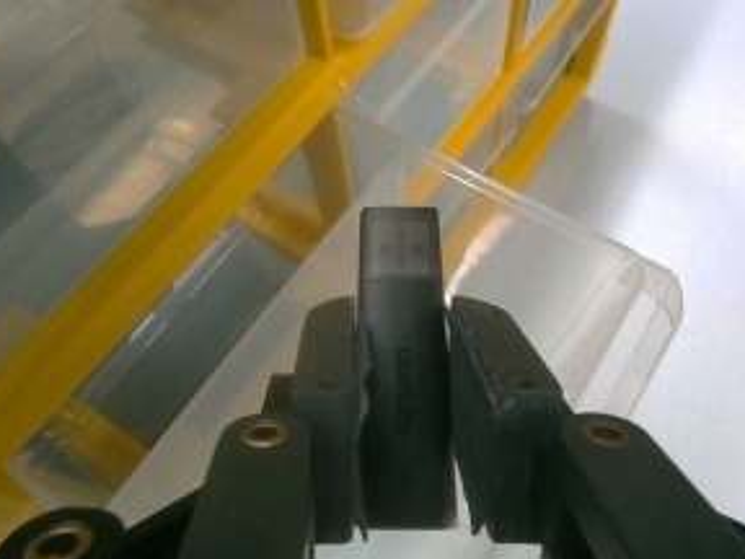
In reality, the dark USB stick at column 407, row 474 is 1.2 cm wide.
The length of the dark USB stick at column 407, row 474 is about 5.2 cm.
